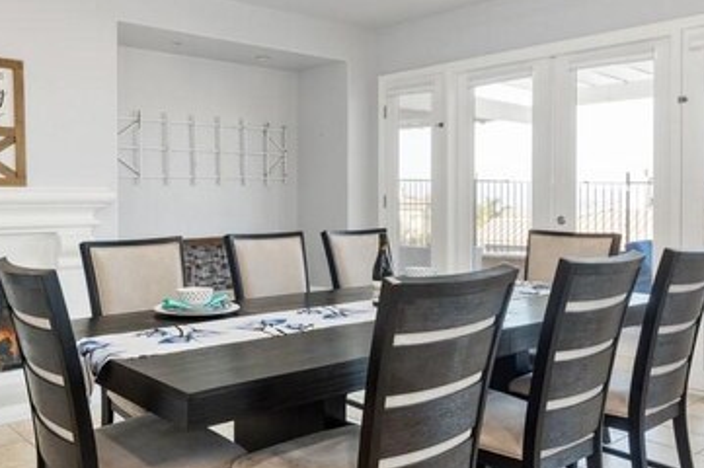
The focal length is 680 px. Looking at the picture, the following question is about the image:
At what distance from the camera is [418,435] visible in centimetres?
165

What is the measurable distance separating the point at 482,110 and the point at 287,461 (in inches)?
161

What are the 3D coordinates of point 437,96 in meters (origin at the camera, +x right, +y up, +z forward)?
(0.67, 1.12, 5.61)

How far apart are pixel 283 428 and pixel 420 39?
13.7 ft

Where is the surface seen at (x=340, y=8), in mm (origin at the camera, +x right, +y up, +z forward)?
(-101, 1778, 5333)

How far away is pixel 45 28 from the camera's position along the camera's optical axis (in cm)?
392

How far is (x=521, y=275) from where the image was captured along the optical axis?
4.27m

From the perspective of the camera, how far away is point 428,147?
18.9 ft

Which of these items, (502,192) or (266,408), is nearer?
(266,408)

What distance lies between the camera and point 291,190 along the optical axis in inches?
249

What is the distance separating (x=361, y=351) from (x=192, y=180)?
3.86m

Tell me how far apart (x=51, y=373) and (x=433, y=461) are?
3.25 ft

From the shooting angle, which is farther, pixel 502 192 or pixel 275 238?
pixel 502 192

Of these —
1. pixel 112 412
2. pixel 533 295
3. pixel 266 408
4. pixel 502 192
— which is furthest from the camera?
pixel 502 192

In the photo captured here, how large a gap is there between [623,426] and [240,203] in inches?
156

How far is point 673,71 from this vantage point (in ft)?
14.7

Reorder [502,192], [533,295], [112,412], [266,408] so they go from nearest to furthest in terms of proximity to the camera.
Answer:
[266,408]
[112,412]
[533,295]
[502,192]

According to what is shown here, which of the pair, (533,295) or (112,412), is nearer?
(112,412)

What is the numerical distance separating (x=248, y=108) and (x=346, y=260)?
276 centimetres

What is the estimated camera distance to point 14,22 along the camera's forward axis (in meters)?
3.78

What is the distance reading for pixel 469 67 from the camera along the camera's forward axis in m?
5.41

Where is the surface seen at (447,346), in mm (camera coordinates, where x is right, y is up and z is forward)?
(214, -258, 1634)

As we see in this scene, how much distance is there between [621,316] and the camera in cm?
227
